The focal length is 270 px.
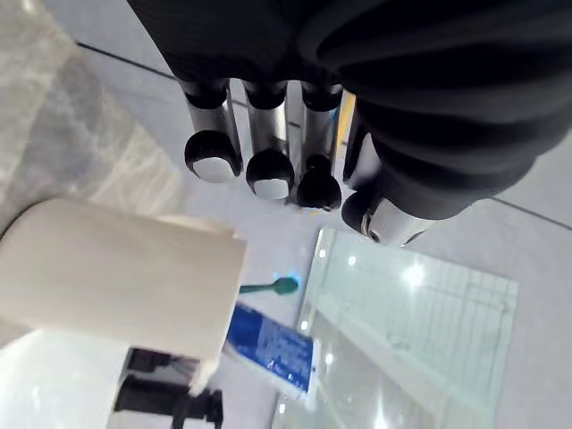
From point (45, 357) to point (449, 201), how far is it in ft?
1.64

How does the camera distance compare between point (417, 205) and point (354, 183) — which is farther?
point (354, 183)

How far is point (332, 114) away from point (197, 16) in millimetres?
67

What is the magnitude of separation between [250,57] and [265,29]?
0.44 inches

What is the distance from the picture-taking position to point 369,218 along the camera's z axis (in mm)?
98

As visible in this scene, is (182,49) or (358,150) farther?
(358,150)

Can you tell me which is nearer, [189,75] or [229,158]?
[189,75]

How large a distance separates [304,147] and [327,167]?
1.5 cm

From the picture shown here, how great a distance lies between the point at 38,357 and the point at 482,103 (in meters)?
0.52

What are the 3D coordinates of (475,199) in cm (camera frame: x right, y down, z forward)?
(4.3, -0.5, 6.4)

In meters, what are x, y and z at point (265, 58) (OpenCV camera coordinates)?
(-0.008, -0.044, 0.072)

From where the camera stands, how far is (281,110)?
11.0 cm

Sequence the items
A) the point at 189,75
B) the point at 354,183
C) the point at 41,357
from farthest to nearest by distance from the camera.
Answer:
the point at 41,357, the point at 354,183, the point at 189,75

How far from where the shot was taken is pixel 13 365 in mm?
334

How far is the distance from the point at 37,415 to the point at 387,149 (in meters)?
0.54

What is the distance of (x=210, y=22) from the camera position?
62 millimetres

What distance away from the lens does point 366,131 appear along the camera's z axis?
0.280ft

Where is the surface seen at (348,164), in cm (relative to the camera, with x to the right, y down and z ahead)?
(2.1, -2.3, 10.9)

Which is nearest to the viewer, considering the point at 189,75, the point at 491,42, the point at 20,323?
the point at 491,42

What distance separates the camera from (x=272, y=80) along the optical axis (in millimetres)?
83

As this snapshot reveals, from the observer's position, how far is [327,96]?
0.342 feet

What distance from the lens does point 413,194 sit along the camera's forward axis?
7.0 centimetres

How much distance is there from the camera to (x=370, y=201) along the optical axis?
0.10 meters
